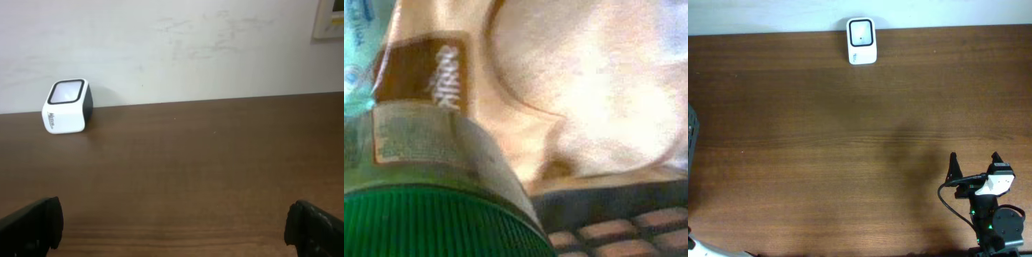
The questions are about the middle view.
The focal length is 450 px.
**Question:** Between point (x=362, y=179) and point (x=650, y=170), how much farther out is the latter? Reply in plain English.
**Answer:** From the camera, point (x=650, y=170) is more distant than point (x=362, y=179) by 20.7 cm.

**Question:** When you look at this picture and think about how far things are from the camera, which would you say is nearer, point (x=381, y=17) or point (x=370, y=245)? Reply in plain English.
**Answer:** Of point (x=381, y=17) and point (x=370, y=245), the shallower in depth is point (x=370, y=245).

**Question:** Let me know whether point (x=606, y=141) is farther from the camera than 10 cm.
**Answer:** Yes

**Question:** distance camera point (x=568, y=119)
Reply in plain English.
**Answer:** By my estimate, point (x=568, y=119) is 26.5 cm from the camera.

